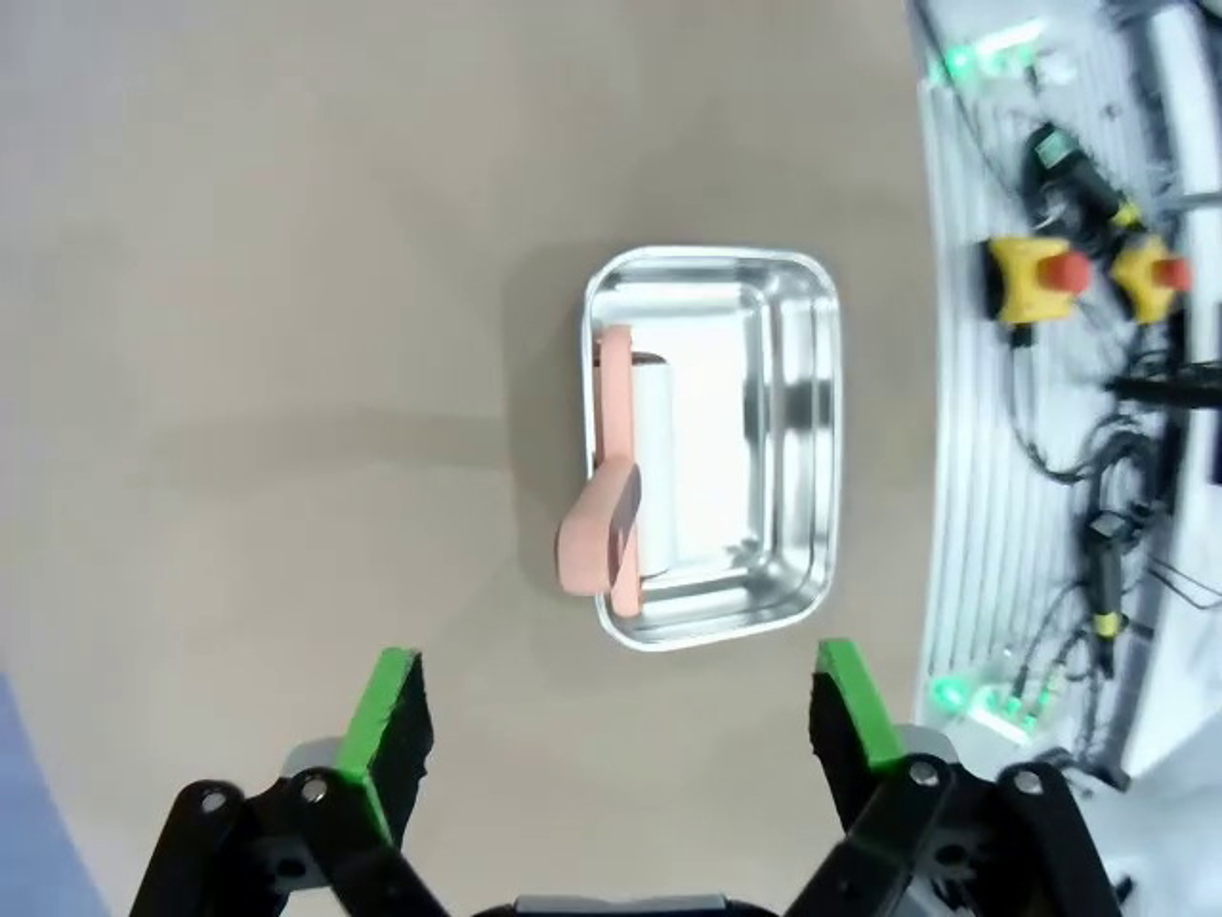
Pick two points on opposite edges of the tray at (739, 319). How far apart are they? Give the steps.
Physical span ≈ 18.7 cm
Edges: (706, 246), (724, 639)
Span in pixels = √((724 − 706)² + (639 − 246)²) = 393 px
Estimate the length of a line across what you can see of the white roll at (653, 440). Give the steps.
Physical span ≈ 10.1 cm
Edges: (651, 357), (657, 573)
Span in pixels = √((657 − 651)² + (573 − 357)²) = 216 px
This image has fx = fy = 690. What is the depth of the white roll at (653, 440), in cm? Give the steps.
Depth = focal length × physical span ÷ span in pixels = 690 × 10.1 ÷ 216 = 32.3 cm
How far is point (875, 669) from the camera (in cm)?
43.6
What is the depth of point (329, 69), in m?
0.289
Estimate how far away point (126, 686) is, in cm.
30.7
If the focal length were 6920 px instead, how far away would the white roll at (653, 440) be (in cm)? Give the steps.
Depth = focal length × physical span ÷ span in pixels = 6920 × 10.1 ÷ 216 = 323.6 cm
